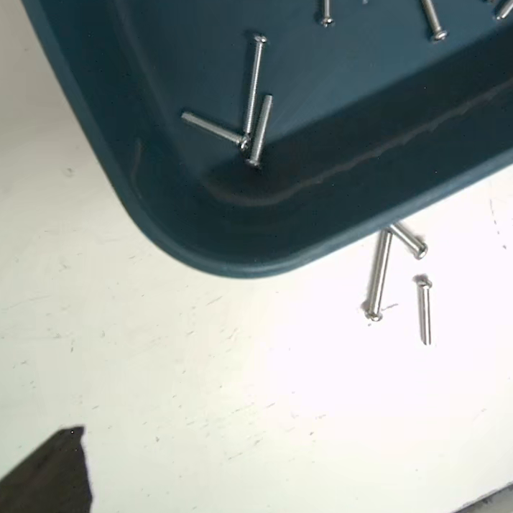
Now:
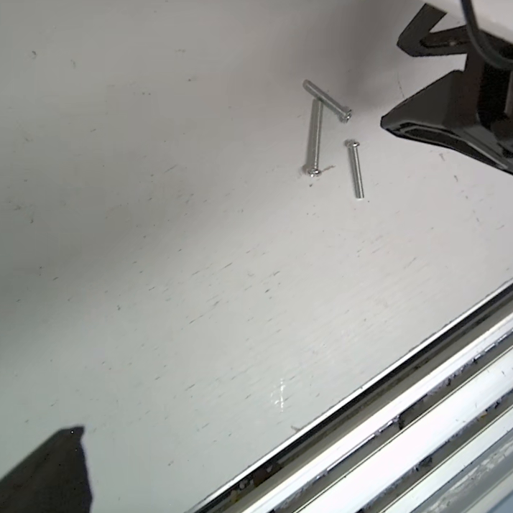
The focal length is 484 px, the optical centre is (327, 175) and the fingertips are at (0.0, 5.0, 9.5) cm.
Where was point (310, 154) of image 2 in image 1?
[371, 293]
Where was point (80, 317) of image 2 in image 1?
[119, 446]
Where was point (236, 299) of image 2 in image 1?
[277, 440]
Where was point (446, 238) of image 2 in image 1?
out of view
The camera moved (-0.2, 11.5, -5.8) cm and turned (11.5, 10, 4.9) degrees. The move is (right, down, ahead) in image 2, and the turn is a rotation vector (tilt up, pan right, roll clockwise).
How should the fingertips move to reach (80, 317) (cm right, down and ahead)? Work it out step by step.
In image 1: (119, 446)
Lens distortion: small
With the camera's turn undone = (119, 446) rotated by (-11.5, -10, -4.9) degrees = (-1, 659)
Parallax in y = 659 - 317 = 342 px
Pixels from centre = 659 - 175 = 484 px
Depth = (focal length * move down - pixels from centre * move ahead) / parallax = (484 * 11.5 - 484 * (-5.8)) / 342 = (5566 - (-2807.2)) / 342 = 8373.2 / 342 = 24.5 cm
Right of the camera: about -12.5 cm
Down from the camera: about 6.8 cm
Offset = (right, down, depth) - fingertips = (-12.5, 6.8, 24.5) - (0.0, 5.0, 9.5) = (-12.5, 1.8, 15.0) cm
Between the fingers? no
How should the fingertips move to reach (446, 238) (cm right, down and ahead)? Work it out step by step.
In image 1: out of view, so can't triangulate
Depth: about 31.0 cm
Right of the camera: about 7.6 cm
Down from the camera: about 3.8 cm
Offset = (right, down, depth) - fingertips = (7.6, 3.8, 31.0) - (0.0, 5.0, 9.5) = (7.6, -1.2, 21.5) cm
Between the fingers? no
